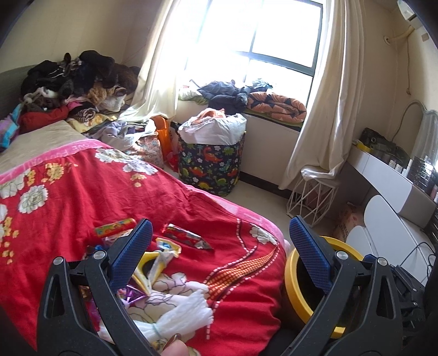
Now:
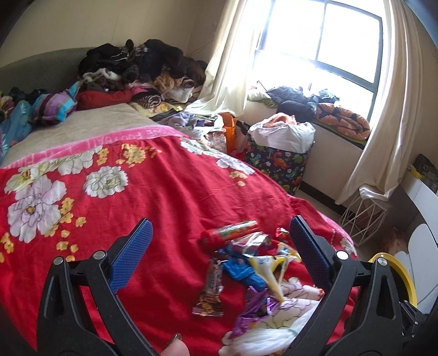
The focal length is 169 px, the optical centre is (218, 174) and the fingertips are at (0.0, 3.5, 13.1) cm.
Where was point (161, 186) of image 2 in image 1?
[69, 197]
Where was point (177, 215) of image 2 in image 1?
[74, 220]
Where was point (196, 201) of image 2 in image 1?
[94, 206]
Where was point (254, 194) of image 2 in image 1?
[147, 193]
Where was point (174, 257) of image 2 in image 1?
[65, 253]
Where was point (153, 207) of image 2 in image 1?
[60, 215]
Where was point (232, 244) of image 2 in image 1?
[105, 240]
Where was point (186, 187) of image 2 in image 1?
[90, 195]
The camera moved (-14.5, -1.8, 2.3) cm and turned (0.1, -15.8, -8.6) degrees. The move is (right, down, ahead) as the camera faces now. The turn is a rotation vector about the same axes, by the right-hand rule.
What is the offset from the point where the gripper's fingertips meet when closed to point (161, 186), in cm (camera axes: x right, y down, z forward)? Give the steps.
In image 1: (69, 197)
Lens distortion: too large to triangulate
Depth by eye ≈ 33.3 cm
Right of the camera ≈ -11.7 cm
Down from the camera ≈ 2.6 cm
From the fingertips = (right, down, depth) - fingertips = (-11.7, 2.6, 33.3) - (0.0, 3.5, 13.1) = (-11.7, -0.9, 20.2) cm
Between the fingers? no
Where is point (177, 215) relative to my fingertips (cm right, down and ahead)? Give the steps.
In image 1: (74, 220)
Lens distortion: too large to triangulate
Depth by eye ≈ 26.6 cm
Right of the camera ≈ -6.7 cm
Down from the camera ≈ 6.8 cm
From the fingertips = (right, down, depth) - fingertips = (-6.7, 6.8, 26.6) - (0.0, 3.5, 13.1) = (-6.7, 3.3, 13.5) cm
Between the fingers? no
